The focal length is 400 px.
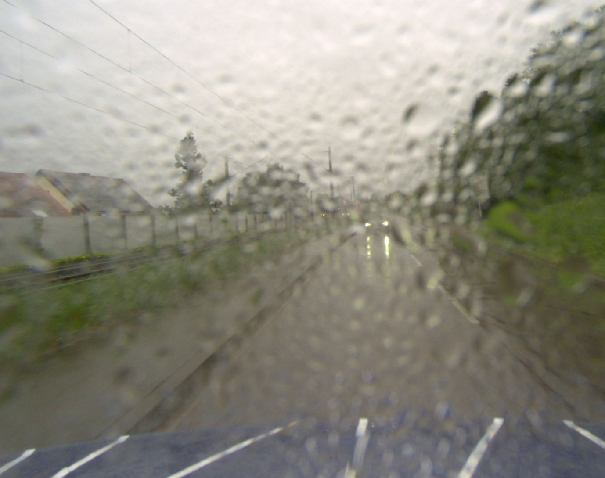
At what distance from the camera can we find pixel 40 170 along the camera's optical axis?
1627 inches

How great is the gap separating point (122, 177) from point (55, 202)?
1518 cm

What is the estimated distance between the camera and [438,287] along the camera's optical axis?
811cm

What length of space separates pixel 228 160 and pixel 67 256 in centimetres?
2075

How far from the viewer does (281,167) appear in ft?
191

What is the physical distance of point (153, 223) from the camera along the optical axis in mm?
23773

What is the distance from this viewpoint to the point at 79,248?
1849 centimetres

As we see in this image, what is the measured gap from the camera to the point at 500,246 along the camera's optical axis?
13320 mm

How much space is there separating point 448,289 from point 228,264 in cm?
523

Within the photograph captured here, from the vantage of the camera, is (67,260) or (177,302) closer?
(177,302)

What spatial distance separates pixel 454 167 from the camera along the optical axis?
29.4m

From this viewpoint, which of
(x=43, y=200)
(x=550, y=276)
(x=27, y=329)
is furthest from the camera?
(x=43, y=200)

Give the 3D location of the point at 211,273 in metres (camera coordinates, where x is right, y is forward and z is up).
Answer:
(-1.94, 9.51, -0.75)

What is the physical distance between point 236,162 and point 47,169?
18.0 metres

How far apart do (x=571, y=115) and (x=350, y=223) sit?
90.6 ft

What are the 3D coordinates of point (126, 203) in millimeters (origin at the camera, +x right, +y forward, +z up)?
(-18414, 46574, 3931)

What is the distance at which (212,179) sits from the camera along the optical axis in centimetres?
5119

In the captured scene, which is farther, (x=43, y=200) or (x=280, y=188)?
(x=280, y=188)

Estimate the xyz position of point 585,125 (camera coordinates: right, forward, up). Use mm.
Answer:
(16324, 20472, 6500)

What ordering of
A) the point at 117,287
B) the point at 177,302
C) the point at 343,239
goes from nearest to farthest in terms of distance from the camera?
the point at 117,287, the point at 177,302, the point at 343,239

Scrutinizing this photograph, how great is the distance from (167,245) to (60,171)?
81.9 ft

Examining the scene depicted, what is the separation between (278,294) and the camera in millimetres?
8194

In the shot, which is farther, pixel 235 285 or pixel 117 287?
pixel 235 285
